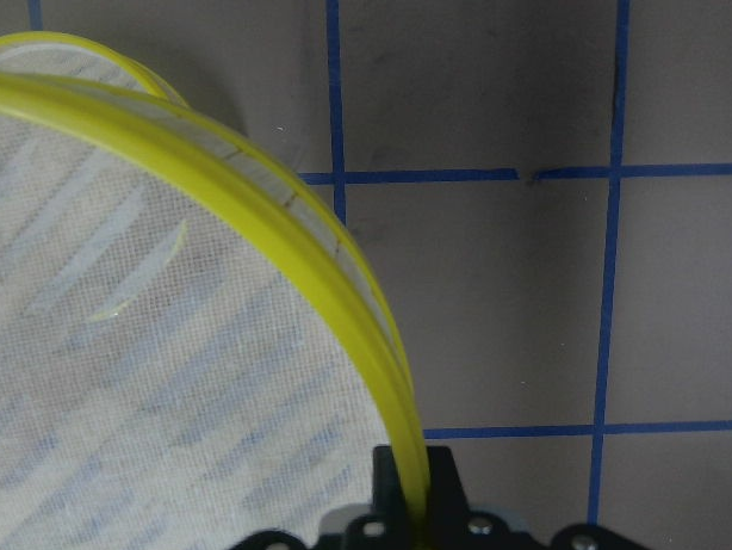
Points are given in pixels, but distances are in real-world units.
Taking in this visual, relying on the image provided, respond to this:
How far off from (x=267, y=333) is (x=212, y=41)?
37.3 cm

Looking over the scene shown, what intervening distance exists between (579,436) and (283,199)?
19.06 inches

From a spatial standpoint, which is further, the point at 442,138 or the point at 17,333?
the point at 442,138

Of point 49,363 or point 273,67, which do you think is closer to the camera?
point 49,363

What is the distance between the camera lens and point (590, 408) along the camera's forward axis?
0.506 metres

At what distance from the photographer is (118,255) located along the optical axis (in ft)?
0.466

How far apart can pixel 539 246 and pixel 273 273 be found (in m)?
0.376

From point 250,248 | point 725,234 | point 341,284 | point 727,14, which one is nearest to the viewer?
point 341,284

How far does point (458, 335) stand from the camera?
0.493 metres

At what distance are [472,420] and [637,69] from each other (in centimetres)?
33.3

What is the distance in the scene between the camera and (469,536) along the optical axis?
0.359 ft

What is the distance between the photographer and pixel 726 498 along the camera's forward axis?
52.3 cm

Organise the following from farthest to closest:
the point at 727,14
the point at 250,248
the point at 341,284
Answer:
the point at 727,14 > the point at 250,248 > the point at 341,284

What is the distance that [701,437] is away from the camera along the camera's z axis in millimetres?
511

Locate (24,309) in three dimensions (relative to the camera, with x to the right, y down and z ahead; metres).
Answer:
(-0.091, 0.009, 0.148)

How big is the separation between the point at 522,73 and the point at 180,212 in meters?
0.386

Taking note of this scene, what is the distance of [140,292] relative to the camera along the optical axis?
0.146 metres

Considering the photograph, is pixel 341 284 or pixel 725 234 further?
pixel 725 234

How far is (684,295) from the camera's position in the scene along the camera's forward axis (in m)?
0.483

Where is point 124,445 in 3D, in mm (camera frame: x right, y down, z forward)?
(-72, 51, 164)

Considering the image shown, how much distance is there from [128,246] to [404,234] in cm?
34.8

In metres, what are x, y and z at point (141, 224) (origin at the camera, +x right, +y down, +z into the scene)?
(-0.056, -0.013, 0.139)

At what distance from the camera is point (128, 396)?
15.8 centimetres
